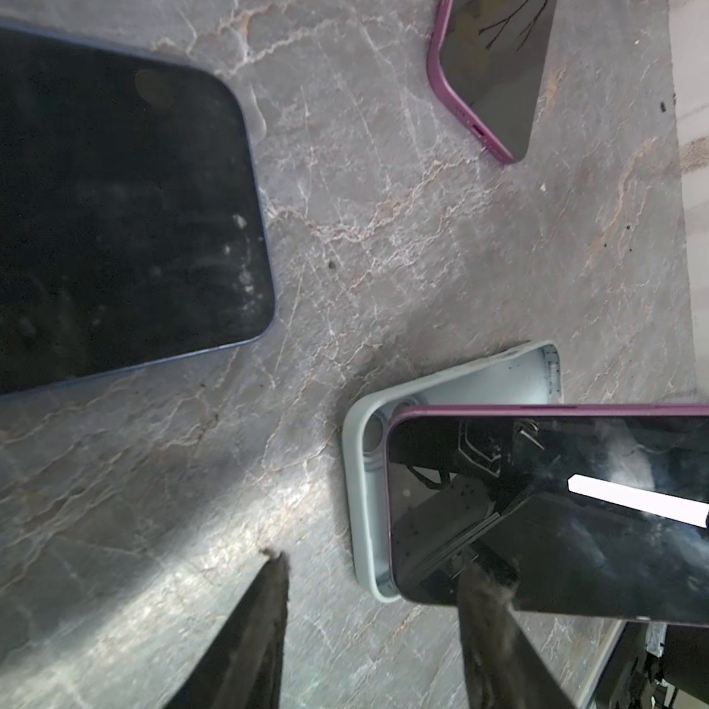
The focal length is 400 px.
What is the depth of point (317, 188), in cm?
13.9
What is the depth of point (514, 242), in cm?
21.5
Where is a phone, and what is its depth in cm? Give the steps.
Pixel: (485, 470)
Edges: (627, 618), (633, 406)
Size in pixels = sqrt((633 - 627)^2 + (618 - 406)^2) = 212 px
Physical size ≈ 6.9 cm
Distance from the camera = focal length * physical size / size in pixels = 400 * 6.9 / 212 = 13.0 cm
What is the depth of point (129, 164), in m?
0.10
